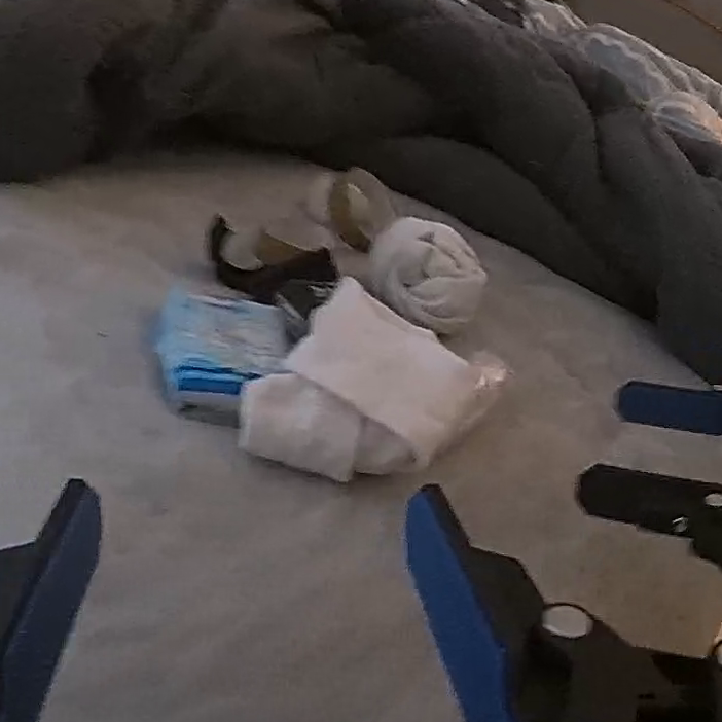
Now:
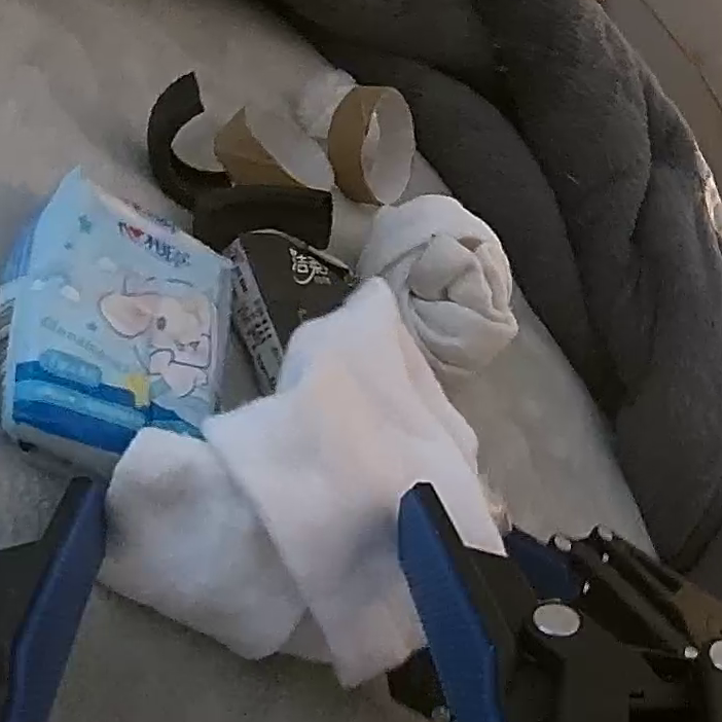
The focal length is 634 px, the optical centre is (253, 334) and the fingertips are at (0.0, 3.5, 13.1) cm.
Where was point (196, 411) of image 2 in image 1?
[272, 371]
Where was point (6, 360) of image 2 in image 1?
[166, 371]
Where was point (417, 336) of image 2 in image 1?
[416, 309]
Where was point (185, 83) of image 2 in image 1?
[220, 223]
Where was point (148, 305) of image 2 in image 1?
[233, 333]
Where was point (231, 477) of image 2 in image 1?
[303, 379]
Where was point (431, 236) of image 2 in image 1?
[400, 244]
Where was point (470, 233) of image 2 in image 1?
[426, 232]
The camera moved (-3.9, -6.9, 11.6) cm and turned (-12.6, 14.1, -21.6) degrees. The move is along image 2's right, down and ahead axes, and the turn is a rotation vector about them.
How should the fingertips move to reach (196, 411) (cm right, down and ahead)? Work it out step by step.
In image 1: (272, 371)
Lens distortion: small
Corrected for the turn = (272, 371) rotated by (12.6, -14.1, 21.6) degrees = (127, 207)
Disparity in y = 207 − 411 = -204 px
Pixels from centre = 207 − 334 = -127 px
Depth = (focal length × move down − pixels from centre × move ahead) ÷ disparity = (634 × (-6.9) − (-127) × 11.6) ÷ (-204) = (-4374.6 − (-1473.2)) ÷ (-204) = -2901.4 ÷ (-204) = 14.2 cm
Right of the camera = (x − centre x) × depth ÷ focal length = (196 − 253) × 14.2 ÷ 634 = -1.3 cm
Down from the camera = (y − centre y) × depth ÷ focal length = (411 − 334) × 14.2 ÷ 634 = 1.7 cm
From the fingertips = (right, down, depth) − fingertips = (-1.3, 1.7, 14.2) − (0.0, 3.5, 13.1) = (-1.3, -1.8, 1.1) cm
Is that point where the fingertips would close? no
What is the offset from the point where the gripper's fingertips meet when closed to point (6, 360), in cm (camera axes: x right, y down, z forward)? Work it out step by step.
In image 1: (166, 371)
Lens distortion: small
Corrected for the turn = (166, 371) rotated by (12.6, -14.1, 21.6) degrees = (17, 162)
Disparity in y = 162 − 360 = -198 px
Pixels from centre = 162 − 334 = -172 px
Depth = (focal length × move down − pixels from centre × move ahead) ÷ disparity = (634 × (-6.9) − (-172) × 11.6) ÷ (-198) = (-4374.6 − (-1995.2)) ÷ (-198) = -2379.4 ÷ (-198) = 12.0 cm
Right of the camera ≈ -4.9 cm
Down from the camera ≈ 0.5 cm
From the fingertips = (right, down, depth) − fingertips = (-4.9, 0.5, 12.0) − (0.0, 3.5, 13.1) = (-4.9, -3.0, -1.1) cm
Is that point where the fingertips would close? no
